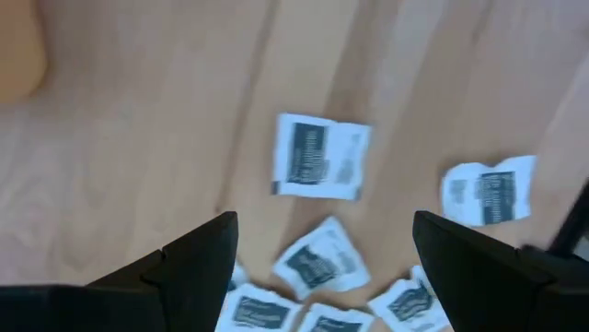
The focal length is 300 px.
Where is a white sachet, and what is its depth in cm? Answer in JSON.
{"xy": [319, 264], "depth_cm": 19.5}
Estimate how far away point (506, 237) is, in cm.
19.9
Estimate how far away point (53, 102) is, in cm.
16.2
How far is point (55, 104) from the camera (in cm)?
16.2
